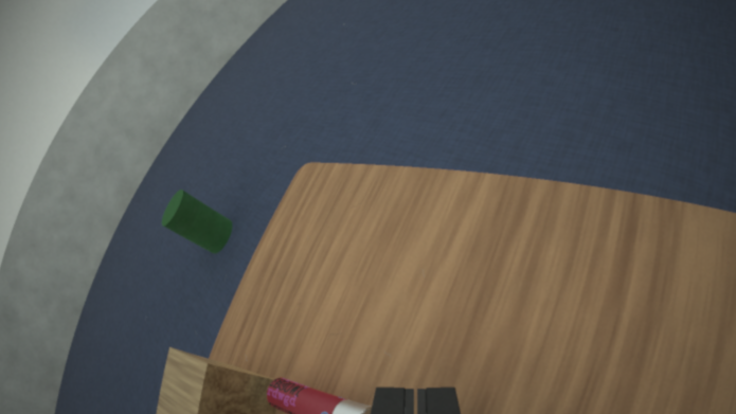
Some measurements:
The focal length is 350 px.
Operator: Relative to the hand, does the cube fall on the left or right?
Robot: left
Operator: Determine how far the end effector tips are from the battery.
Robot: ~4.4 cm
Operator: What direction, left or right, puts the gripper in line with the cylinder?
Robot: left
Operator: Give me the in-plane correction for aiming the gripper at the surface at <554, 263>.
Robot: 4.8 cm to the right; 3.0 cm up
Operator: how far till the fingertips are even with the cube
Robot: ~1.3 cm
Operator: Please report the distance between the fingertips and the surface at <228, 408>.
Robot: ~8.5 cm
